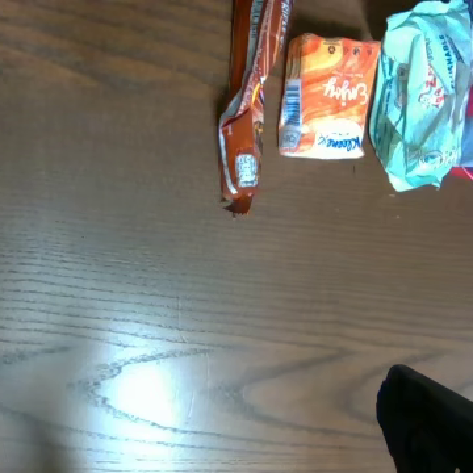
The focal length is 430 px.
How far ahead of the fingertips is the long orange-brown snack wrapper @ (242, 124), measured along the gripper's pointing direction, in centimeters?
18.9
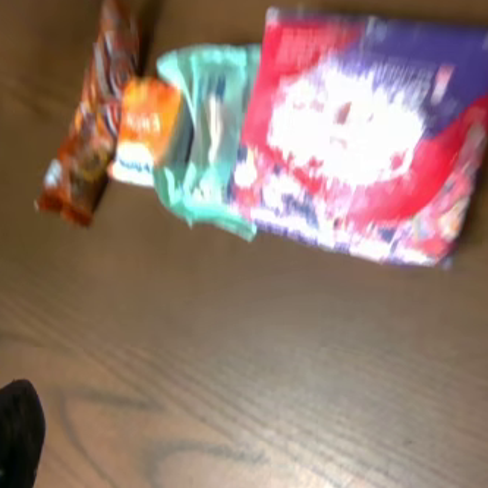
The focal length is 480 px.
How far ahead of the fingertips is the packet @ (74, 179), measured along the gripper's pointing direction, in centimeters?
26.6
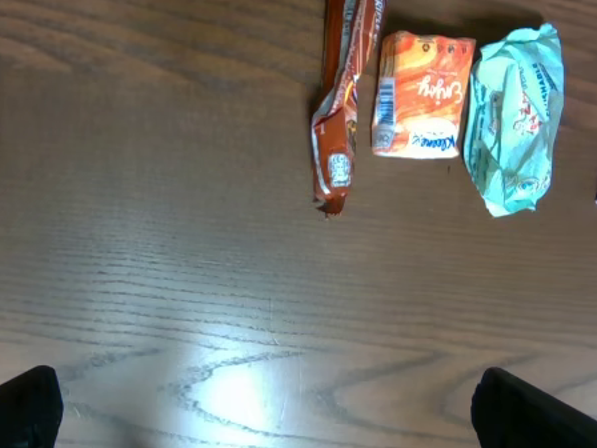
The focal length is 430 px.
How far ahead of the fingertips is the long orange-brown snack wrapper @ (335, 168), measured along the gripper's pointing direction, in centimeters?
17.5
